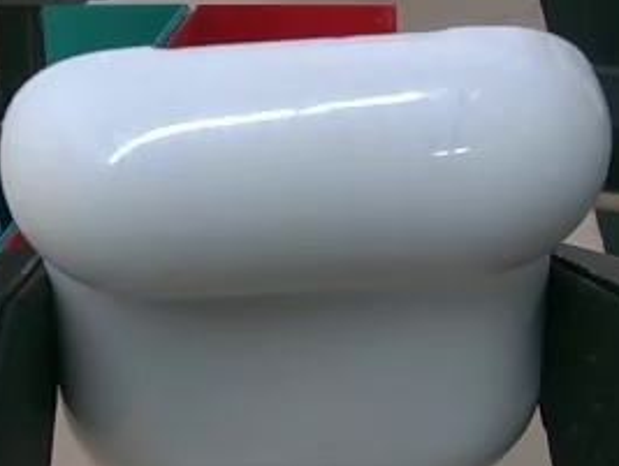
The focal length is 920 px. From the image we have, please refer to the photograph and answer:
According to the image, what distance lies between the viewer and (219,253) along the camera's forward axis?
7.5 centimetres

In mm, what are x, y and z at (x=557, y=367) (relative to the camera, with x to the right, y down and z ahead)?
(23, 13, 90)

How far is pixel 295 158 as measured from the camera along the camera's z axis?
7.4 centimetres

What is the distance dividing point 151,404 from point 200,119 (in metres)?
0.031

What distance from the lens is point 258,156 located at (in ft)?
0.241

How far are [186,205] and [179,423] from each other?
2.7cm

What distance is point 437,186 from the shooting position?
7.3cm

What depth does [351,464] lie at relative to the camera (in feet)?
0.302

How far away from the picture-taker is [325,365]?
0.290ft

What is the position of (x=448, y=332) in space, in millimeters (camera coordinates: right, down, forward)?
(13, 9, 87)

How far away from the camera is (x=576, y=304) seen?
0.087m

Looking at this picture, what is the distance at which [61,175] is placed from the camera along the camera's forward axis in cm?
7.2

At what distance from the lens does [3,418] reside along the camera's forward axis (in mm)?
71

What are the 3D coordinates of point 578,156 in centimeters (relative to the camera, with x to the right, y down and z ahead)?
(2.1, -0.6, 7.5)

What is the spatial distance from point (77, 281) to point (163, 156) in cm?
1.9
